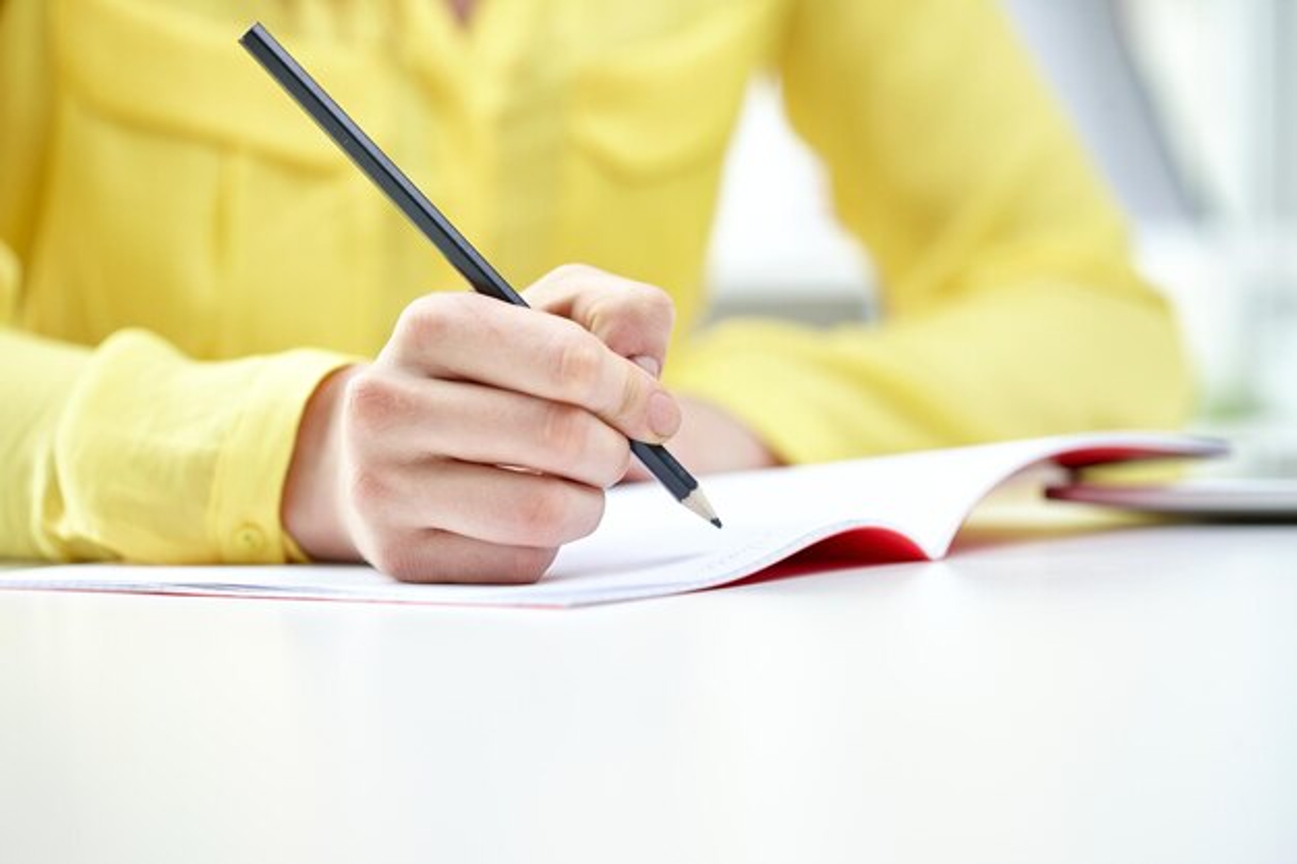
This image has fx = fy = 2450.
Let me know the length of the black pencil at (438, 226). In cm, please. The length of the black pencil at (438, 226) is about 16.8 cm.
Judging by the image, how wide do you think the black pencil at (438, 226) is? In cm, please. The physical width of the black pencil at (438, 226) comes out to 0.7 cm.
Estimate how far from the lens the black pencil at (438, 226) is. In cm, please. From the lens, the black pencil at (438, 226) is about 60.6 cm away.
